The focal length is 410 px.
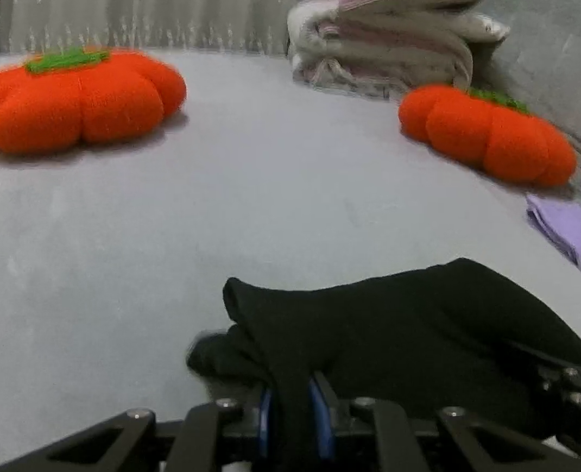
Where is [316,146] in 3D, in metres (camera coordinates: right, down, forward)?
(0.042, -0.145, 0.645)

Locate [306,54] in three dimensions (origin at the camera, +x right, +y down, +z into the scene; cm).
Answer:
(4.4, -52.3, 108.4)

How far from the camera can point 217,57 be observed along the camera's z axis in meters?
1.306

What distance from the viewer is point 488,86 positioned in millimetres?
1098

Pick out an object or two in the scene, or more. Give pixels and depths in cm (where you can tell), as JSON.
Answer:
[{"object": "soft black garment", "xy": [396, 329]}, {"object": "grey velvety bed", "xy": [97, 253], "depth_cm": 33.1}]

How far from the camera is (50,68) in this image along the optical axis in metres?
0.516

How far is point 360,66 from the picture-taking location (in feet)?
3.492

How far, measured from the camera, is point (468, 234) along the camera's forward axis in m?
0.480

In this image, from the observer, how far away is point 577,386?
125 mm

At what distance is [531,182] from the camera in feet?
2.257

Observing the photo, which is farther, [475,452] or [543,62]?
[543,62]

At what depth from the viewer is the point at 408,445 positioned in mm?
73

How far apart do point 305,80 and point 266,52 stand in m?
1.467

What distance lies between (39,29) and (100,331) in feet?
8.449

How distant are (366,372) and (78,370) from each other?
186 millimetres

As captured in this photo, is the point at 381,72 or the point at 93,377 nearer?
the point at 93,377

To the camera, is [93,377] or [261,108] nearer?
[93,377]

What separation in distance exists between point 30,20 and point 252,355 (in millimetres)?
2726
